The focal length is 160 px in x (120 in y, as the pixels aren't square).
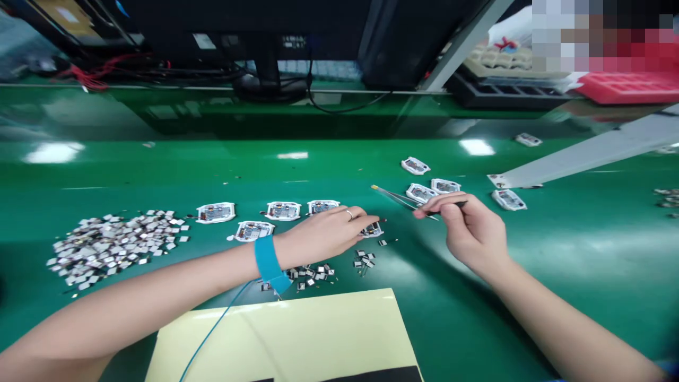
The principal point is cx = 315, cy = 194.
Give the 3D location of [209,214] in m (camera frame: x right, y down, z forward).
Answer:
(-0.157, 0.040, 0.243)

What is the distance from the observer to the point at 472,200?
0.546 ft

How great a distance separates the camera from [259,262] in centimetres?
15.7

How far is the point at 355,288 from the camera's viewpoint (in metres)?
0.21

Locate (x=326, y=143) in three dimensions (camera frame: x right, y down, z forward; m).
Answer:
(0.047, -0.294, 0.714)

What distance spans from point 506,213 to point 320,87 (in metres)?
0.60

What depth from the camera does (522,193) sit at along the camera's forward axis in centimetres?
31.3

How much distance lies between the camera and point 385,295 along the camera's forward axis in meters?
0.20

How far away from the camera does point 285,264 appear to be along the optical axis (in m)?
0.16

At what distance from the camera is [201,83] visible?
42.0cm

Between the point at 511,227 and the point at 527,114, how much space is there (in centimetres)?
50.3

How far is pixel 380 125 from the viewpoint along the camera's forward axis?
2.163 feet

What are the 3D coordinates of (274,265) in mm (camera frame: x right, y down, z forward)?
(-40, 92, 159)

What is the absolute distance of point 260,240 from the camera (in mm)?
178

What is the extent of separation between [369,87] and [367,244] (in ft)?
1.85

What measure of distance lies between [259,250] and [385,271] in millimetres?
172
